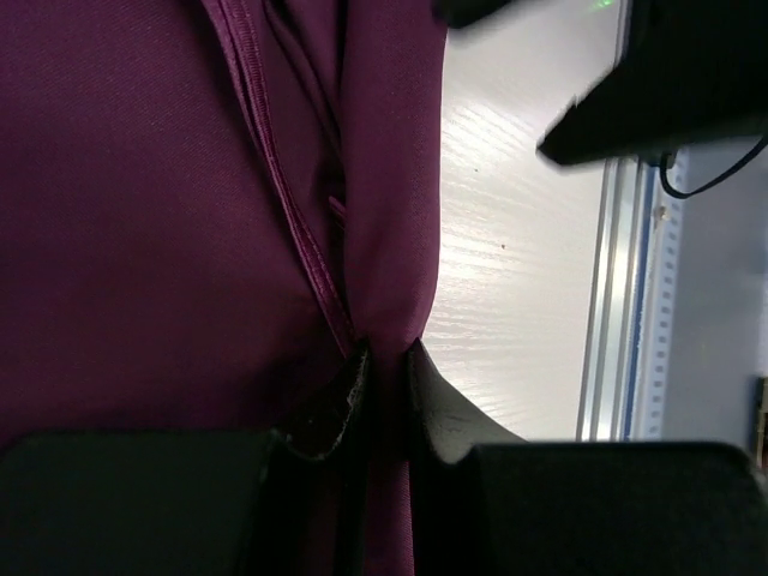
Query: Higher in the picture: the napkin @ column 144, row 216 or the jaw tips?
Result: The napkin @ column 144, row 216 is higher in the picture.
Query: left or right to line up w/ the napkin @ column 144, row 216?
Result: Left, that's it.
